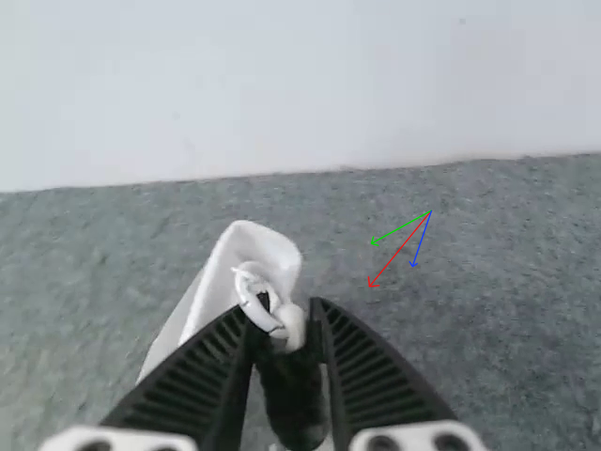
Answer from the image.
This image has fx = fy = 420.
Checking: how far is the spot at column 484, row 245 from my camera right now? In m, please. The depth is 0.346 m.
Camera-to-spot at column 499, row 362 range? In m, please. The spot at column 499, row 362 sits about 0.284 m away.
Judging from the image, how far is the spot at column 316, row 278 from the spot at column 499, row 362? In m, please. Somewhere around 0.145 m.
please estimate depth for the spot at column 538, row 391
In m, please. 0.270 m from the camera.
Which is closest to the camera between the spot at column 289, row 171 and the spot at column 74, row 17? The spot at column 74, row 17 is nearer.
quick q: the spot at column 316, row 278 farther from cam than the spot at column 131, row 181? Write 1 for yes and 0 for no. 0
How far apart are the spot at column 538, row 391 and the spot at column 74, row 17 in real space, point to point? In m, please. They're about 0.417 m apart.
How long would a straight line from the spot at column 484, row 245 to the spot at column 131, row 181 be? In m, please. Looks like 0.345 m.
